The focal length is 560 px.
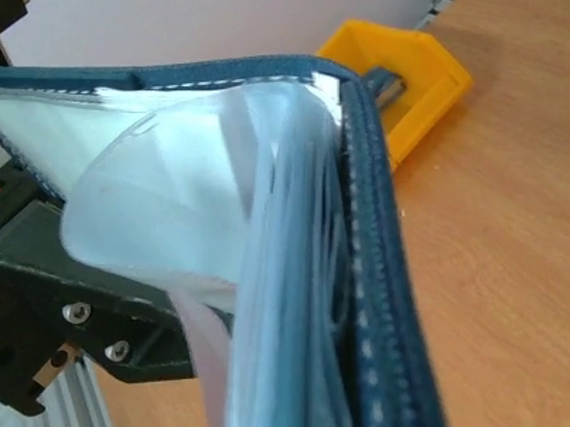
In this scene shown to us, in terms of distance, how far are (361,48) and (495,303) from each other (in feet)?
1.224

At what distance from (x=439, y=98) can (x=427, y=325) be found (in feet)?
0.785

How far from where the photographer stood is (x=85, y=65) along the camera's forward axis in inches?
24.83

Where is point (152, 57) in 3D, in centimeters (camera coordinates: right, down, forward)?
(-15.2, -17.9, 66.0)

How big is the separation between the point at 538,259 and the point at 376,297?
44.1cm

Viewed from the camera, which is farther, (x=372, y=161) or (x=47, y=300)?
(x=47, y=300)

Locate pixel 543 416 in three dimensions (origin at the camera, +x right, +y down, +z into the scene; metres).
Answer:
(0.186, 0.145, 0.380)

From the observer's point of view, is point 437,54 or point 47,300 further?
point 437,54

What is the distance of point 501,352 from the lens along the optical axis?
42.5cm

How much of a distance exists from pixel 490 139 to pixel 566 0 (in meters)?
0.197

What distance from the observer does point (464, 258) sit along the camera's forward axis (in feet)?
1.618

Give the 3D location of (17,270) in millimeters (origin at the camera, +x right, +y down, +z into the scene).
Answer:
(-65, 14, 137)

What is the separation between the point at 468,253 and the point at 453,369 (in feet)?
0.360

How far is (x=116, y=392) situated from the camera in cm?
64.3

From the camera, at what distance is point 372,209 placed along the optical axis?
7.1 cm

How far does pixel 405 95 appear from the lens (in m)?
0.662

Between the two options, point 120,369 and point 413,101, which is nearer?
point 120,369

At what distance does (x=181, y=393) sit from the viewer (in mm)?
587

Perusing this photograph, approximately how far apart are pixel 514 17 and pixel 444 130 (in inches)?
6.62

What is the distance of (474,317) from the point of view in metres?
0.455

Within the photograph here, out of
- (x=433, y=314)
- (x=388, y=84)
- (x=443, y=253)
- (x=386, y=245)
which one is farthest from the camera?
(x=388, y=84)

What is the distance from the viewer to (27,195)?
15.0cm

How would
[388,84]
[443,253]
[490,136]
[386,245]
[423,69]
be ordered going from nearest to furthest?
[386,245]
[443,253]
[490,136]
[423,69]
[388,84]
